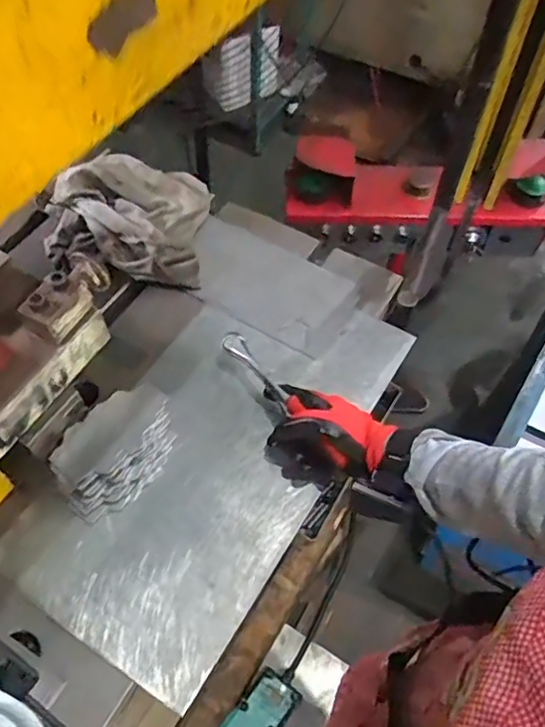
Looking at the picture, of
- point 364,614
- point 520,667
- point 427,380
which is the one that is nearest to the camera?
point 520,667

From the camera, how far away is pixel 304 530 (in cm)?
83.3

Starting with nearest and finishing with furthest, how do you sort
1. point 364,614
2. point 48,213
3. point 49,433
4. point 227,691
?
point 49,433 < point 48,213 < point 227,691 < point 364,614

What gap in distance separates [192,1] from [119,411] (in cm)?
40.4

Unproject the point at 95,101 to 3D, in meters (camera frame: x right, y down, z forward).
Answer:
(-0.090, -0.133, 0.305)

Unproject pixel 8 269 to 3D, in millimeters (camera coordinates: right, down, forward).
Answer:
(-279, -99, 616)

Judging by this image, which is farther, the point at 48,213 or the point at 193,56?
the point at 48,213

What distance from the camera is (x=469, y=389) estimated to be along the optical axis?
1.964m

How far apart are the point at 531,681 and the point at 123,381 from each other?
573 mm

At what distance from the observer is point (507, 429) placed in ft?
3.782

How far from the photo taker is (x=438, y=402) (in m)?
2.006

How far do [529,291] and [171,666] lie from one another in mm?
1477

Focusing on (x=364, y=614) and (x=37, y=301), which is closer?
(x=37, y=301)

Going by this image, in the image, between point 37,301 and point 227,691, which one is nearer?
point 37,301

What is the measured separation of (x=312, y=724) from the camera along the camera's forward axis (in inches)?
46.61

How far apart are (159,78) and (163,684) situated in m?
0.493

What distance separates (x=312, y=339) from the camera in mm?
739

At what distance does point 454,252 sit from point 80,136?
4.325 ft

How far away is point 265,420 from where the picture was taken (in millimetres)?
668

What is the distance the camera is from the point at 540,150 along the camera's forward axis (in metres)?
1.332

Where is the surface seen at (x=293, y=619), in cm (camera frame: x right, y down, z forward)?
(5.3, 63.5, 138.2)

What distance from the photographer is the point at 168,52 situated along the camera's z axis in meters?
0.340

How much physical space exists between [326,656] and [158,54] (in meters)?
1.266
